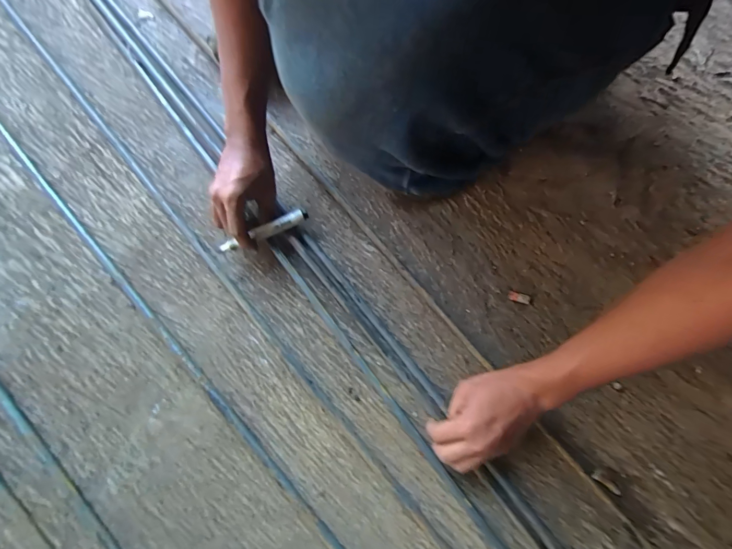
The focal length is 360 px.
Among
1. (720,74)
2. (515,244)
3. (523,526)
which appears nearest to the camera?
(523,526)

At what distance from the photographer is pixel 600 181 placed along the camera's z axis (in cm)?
54.1

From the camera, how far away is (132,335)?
0.476 metres

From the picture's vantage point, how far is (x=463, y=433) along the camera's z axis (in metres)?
0.396

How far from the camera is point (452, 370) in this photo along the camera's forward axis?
1.568 feet

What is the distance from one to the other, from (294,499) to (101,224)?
455 millimetres

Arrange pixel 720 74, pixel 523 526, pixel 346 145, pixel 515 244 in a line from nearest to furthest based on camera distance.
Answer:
pixel 346 145 < pixel 523 526 < pixel 515 244 < pixel 720 74

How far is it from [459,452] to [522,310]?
0.686 ft

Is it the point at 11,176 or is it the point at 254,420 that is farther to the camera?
the point at 11,176

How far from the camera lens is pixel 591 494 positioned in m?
0.441

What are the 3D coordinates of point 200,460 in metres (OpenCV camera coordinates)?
(-0.208, 0.233, 0.453)

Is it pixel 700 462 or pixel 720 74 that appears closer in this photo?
pixel 700 462

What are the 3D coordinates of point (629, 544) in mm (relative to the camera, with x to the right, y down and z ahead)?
(319, 326, 437)

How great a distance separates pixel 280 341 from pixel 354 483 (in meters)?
0.201

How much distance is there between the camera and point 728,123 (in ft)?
1.842

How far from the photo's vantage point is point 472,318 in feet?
1.613

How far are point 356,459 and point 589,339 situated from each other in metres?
0.302

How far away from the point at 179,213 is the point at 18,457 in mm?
366

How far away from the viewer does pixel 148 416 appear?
0.469 meters

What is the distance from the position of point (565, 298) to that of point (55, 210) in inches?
28.82

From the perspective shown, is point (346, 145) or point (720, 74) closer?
point (346, 145)

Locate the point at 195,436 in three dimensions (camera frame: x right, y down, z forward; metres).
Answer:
(-0.216, 0.205, 0.457)

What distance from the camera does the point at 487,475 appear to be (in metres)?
0.444
